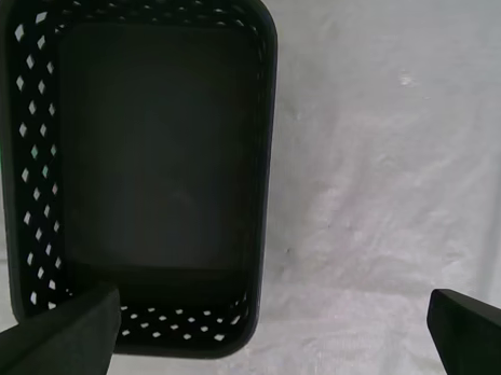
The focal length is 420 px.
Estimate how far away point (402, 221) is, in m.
0.274
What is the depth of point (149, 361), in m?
0.300
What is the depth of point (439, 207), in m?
0.271
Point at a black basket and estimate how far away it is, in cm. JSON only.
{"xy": [137, 81], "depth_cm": 25.5}
